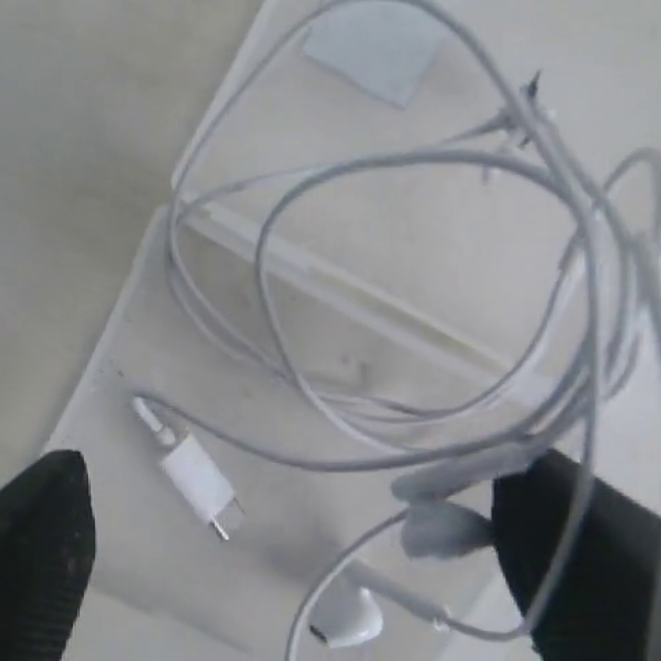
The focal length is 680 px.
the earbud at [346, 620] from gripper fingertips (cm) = 6.1
